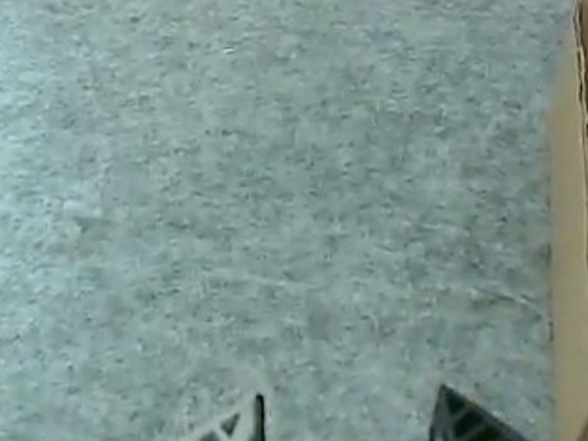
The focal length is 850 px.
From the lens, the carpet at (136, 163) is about 0.309 m away.
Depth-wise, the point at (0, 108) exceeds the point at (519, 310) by 0.084 m.
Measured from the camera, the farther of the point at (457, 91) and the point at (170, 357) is the point at (457, 91).
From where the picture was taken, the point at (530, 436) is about 0.221 m away.
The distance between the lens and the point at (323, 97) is 0.328 m.
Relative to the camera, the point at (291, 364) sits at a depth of 0.243 m.
